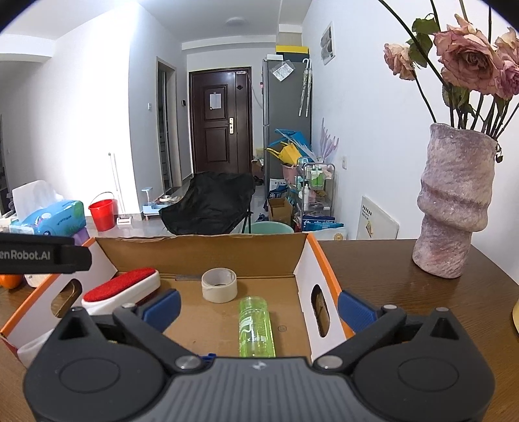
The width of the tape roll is 45 millimeters.
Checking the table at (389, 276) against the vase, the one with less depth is the vase.
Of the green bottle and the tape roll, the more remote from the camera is the tape roll.
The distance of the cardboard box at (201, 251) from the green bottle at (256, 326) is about 143 millimeters.
